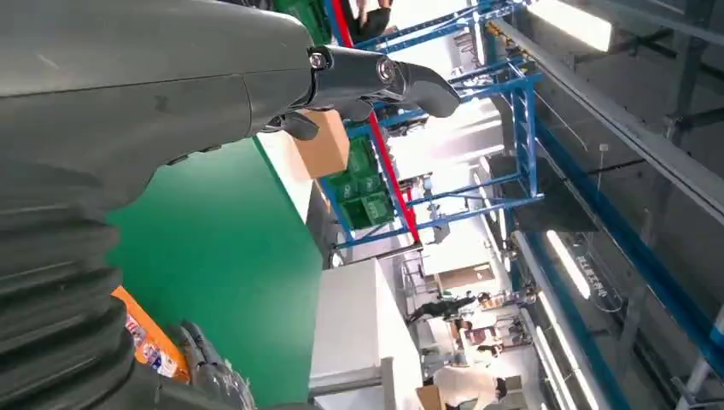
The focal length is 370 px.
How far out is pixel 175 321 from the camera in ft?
1.612
